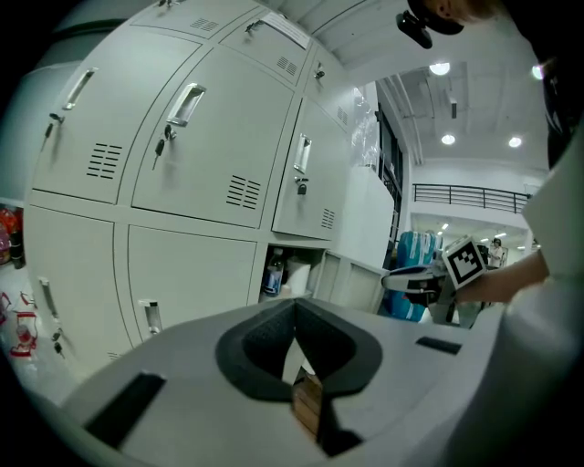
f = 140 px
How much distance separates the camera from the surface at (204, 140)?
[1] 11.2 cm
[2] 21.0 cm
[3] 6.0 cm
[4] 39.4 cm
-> [2] 21.0 cm
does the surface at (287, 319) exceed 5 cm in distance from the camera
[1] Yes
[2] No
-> [1] Yes
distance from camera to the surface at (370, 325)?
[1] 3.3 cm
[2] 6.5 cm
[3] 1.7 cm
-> [2] 6.5 cm
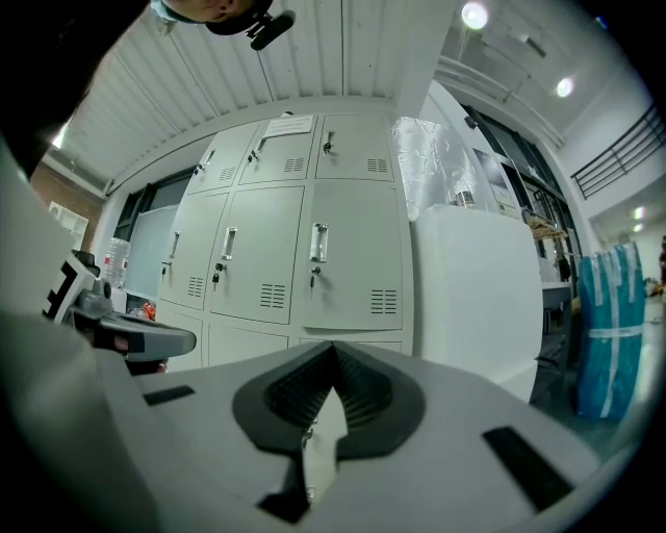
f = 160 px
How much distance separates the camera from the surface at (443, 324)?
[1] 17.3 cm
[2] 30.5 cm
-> [2] 30.5 cm
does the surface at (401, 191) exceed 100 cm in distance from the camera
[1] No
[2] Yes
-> [1] No
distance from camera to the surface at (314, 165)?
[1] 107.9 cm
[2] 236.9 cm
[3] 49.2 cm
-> [3] 49.2 cm
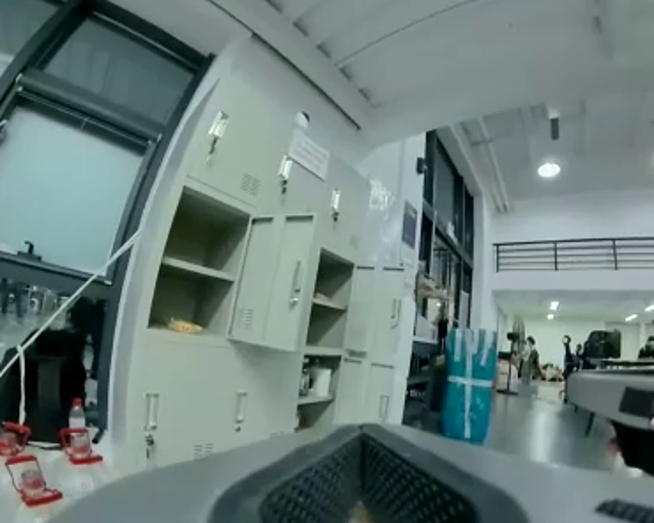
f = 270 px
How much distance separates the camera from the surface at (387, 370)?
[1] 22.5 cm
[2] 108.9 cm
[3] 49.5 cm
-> [2] 108.9 cm
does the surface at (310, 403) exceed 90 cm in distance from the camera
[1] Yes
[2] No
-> [1] Yes
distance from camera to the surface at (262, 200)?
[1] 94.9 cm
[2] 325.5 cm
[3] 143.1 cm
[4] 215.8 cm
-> [1] 94.9 cm
